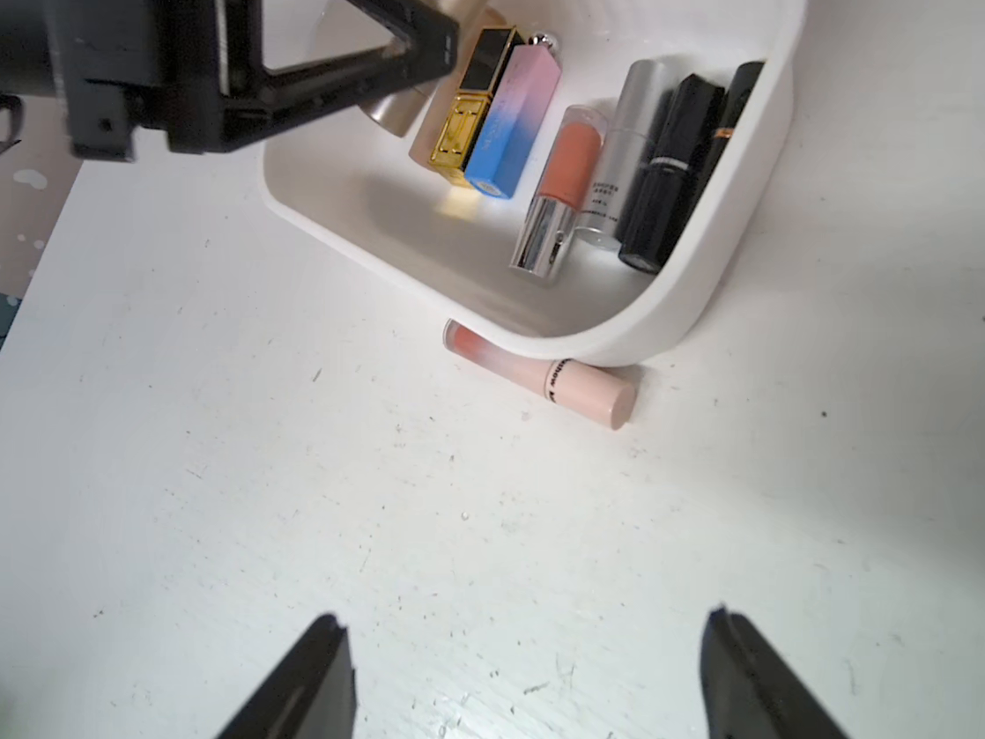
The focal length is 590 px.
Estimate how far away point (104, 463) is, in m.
0.406
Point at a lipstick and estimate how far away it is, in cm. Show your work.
Location: (547, 232)
Opposite edges: (531, 278), (590, 107)
Span in the image = sqrt((590 - 531)^2 + (278 - 107)^2) = 181 px
True span: about 7.8 cm
Depth = focal length * true span / span in the image = 590 * 7.8 / 181 = 25.4 cm
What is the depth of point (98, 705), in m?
0.336
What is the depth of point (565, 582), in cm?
22.8
